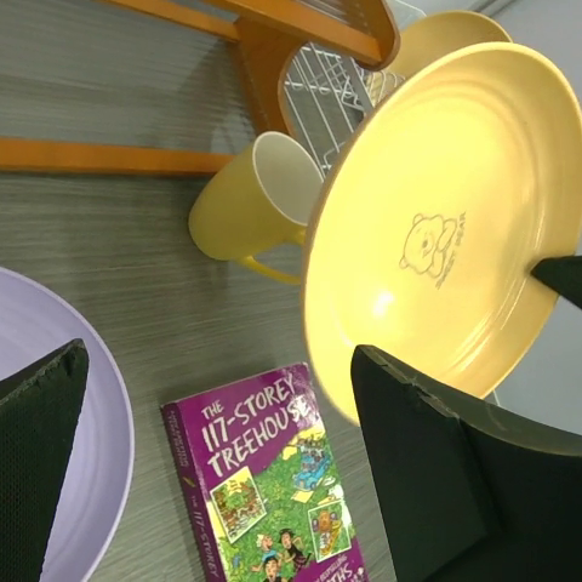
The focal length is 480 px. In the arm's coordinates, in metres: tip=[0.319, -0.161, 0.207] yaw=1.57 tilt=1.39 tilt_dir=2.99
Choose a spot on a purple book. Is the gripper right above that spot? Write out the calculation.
Purple book: at (258, 472)
Where the gripper would land: (30, 436)
Offset right in the image ~ 0.162 m
Offset up in the image ~ -0.013 m
Image right, in the arm's axes = (cos(yaw), sin(yaw)) = (cos(1.57), sin(1.57)) = (0.001, 1.000)
Image up, in the arm's axes = (-sin(yaw), cos(yaw)) = (-1.000, 0.001)
Move = offset right * image right + offset up * image up = 0.162 * (0.001, 1.000) + (-0.013) * (-1.000, 0.001) = (0.013, 0.162) m
Goal = tip + move = (0.319, -0.161) + (0.013, 0.162) = (0.332, 0.001) m
Distance to move = sqrt(0.013**2 + 0.162**2) = 0.163 m
Lined up (within 0.02 m)? 0.163 >= 0.02, so no
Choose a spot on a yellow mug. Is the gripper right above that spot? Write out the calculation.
Yellow mug: at (252, 209)
Where the gripper would land: (30, 436)
Offset right in the image ~ 0.104 m
Offset up in the image ~ 0.160 m
Image right, in the arm's axes = (cos(yaw), sin(yaw)) = (cos(1.57), sin(1.57)) = (0.001, 1.000)
Image up, in the arm's axes = (-sin(yaw), cos(yaw)) = (-1.000, 0.001)
Move = offset right * image right + offset up * image up = 0.104 * (0.001, 1.000) + 0.160 * (-1.000, 0.001) = (-0.160, 0.104) m
Goal = tip + move = (0.319, -0.161) + (-0.160, 0.104) = (0.159, -0.057) m
Distance to move = sqrt((-0.160)**2 + 0.104**2) = 0.191 m
Lined up (within 0.02 m)? 0.191 >= 0.02, so no
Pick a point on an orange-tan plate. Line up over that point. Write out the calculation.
Orange-tan plate: at (457, 188)
Where the gripper would land: (30, 436)
Offset right in the image ~ 0.133 m
Offset up in the image ~ 0.110 m
Image right, in the arm's axes = (cos(yaw), sin(yaw)) = (cos(1.57), sin(1.57)) = (0.001, 1.000)
Image up, in the arm's axes = (-sin(yaw), cos(yaw)) = (-1.000, 0.001)
Move = offset right * image right + offset up * image up = 0.133 * (0.001, 1.000) + 0.110 * (-1.000, 0.001) = (-0.110, 0.133) m
Goal = tip + move = (0.319, -0.161) + (-0.110, 0.133) = (0.209, -0.028) m
Distance to move = sqrt((-0.110)**2 + 0.133**2) = 0.173 m
Already lined up (within 0.02 m)? 0.173 >= 0.02, so no
